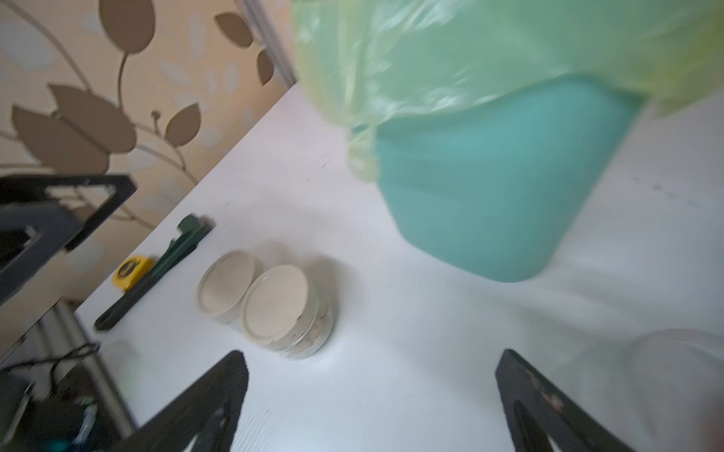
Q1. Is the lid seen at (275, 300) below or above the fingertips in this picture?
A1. Above.

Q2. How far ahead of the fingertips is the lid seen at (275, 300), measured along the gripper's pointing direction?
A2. About 14.5 cm.

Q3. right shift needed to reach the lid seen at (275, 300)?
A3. No.

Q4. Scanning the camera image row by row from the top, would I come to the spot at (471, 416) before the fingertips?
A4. No.

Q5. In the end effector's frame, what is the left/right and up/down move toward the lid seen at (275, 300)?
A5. Left by 10.1 cm; down by 10.4 cm.

